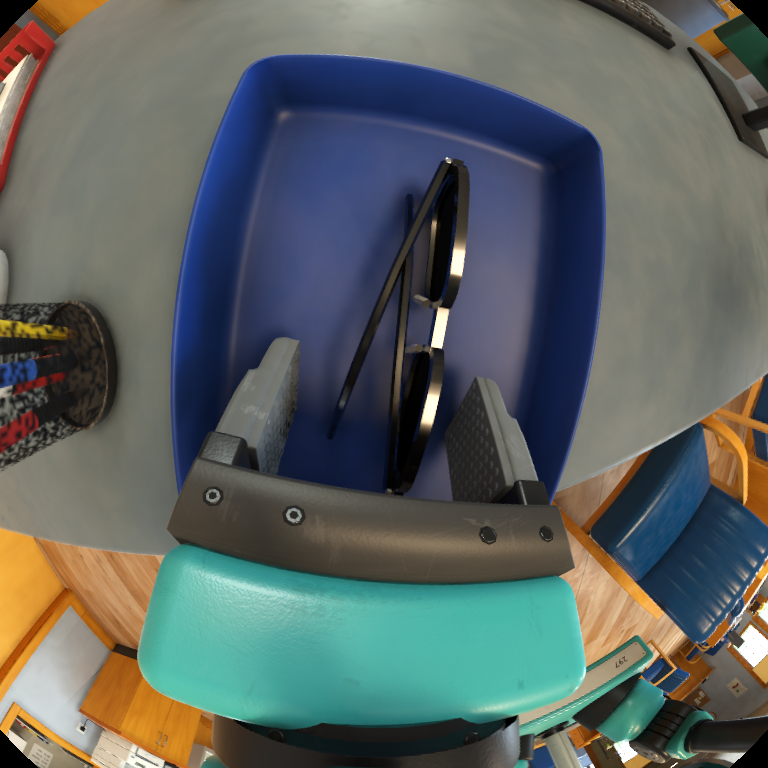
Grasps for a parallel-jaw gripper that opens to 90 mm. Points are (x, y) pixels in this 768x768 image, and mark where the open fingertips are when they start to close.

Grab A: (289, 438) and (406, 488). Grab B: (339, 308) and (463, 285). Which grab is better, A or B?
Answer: B

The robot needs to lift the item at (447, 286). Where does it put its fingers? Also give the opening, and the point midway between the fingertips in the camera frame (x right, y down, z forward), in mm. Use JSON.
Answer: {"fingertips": [[341, 304], [458, 336]], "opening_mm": 52, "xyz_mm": [7, -27, 128]}

